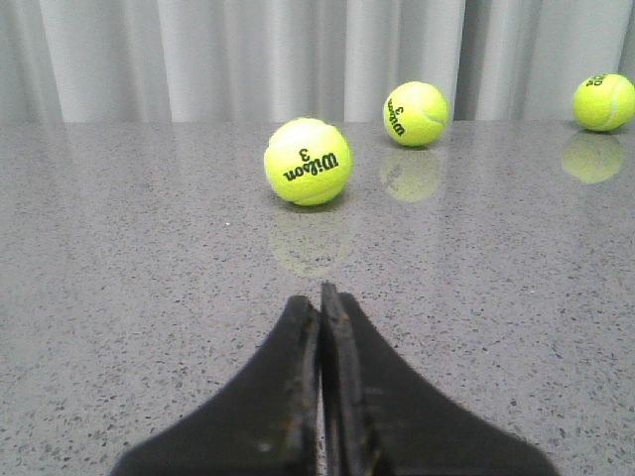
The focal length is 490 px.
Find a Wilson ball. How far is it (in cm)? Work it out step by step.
Pixel: (308, 154)
Edge pixels: (290, 202), (324, 123)
Span in pixels = sqrt((324 - 290)**2 + (202 - 123)**2) = 86 px
Real span ~ 6.7 cm
Depth = focal length * real span / span in pixels = 490 * 6.7 / 86 = 38.2 cm
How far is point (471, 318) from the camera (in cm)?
25.7
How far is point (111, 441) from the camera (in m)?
0.19
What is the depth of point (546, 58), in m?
0.65
